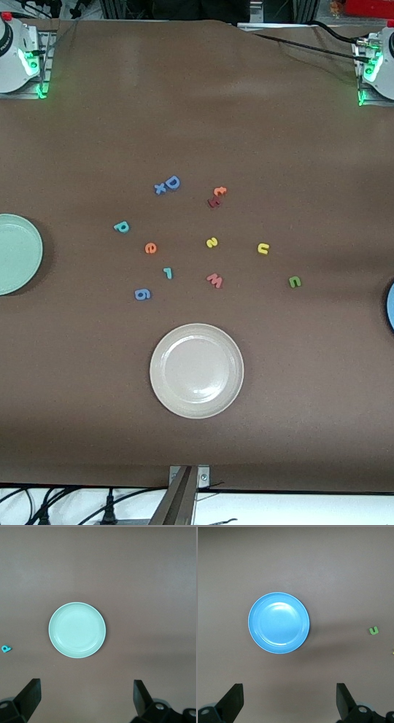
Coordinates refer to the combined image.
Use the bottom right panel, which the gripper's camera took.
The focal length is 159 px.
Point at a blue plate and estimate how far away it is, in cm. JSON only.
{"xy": [279, 623], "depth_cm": 52.4}
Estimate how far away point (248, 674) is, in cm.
57.3
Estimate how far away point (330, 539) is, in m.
0.47
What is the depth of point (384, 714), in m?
0.55
